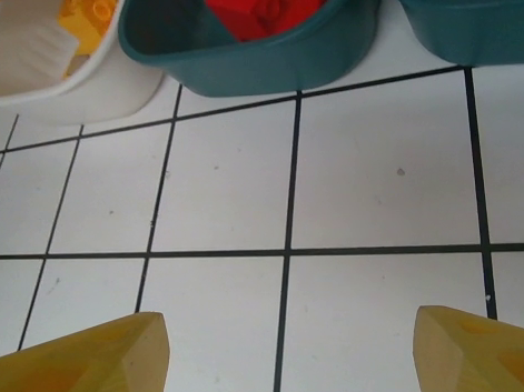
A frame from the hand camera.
Relative to the hand, does the white bin at (57, 89) fall on the left or right? -> left
Robot, how far forward along the gripper's axis is the white bin at (57, 89) from your fingertips? -> roughly 214 mm
